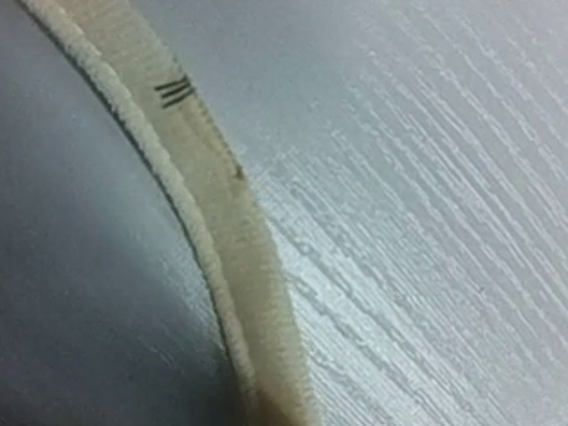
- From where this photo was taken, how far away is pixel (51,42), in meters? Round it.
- I'd say 0.09 meters.
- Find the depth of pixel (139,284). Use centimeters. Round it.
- About 9 centimeters from the camera.
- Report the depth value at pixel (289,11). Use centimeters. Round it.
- Roughly 9 centimeters.
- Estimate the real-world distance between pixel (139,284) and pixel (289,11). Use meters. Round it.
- It comes to 0.05 meters.
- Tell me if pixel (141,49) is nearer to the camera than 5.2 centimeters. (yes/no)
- no
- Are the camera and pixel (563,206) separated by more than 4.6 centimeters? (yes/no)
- yes
